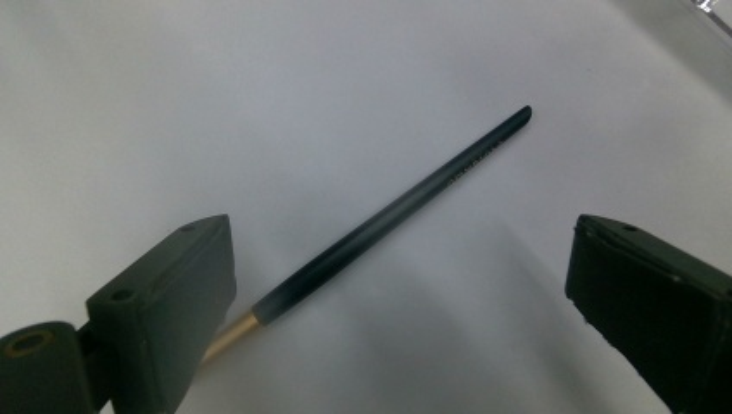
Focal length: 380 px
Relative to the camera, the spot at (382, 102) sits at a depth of 132 millimeters.
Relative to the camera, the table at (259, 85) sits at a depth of 136 millimeters.
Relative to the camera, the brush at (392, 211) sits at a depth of 124 millimeters.
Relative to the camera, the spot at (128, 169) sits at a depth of 134 millimeters.
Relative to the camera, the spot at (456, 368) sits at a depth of 115 millimeters.
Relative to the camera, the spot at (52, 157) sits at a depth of 136 millimeters.
